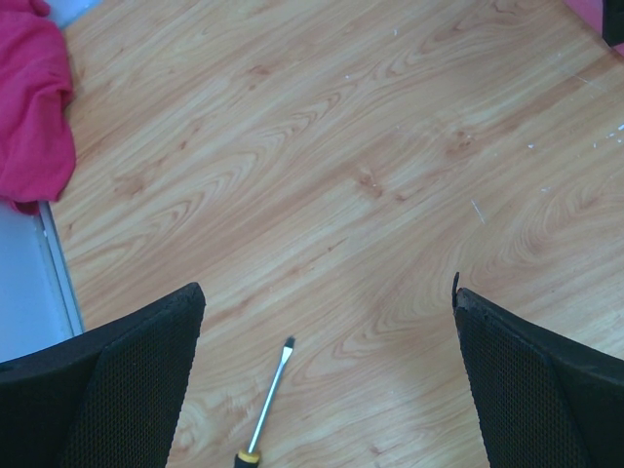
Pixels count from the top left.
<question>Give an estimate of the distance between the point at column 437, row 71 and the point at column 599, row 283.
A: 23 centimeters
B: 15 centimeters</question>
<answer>A</answer>
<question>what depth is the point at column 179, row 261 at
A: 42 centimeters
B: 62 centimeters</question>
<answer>A</answer>
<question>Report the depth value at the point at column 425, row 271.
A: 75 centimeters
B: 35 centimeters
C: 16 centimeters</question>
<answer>B</answer>
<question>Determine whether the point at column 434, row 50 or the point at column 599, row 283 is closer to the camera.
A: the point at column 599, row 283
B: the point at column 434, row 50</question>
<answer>A</answer>
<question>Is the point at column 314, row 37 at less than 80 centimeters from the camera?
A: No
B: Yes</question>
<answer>B</answer>
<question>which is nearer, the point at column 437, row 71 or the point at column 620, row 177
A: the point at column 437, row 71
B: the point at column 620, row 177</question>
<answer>B</answer>
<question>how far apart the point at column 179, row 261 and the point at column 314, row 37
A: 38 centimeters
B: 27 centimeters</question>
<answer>B</answer>
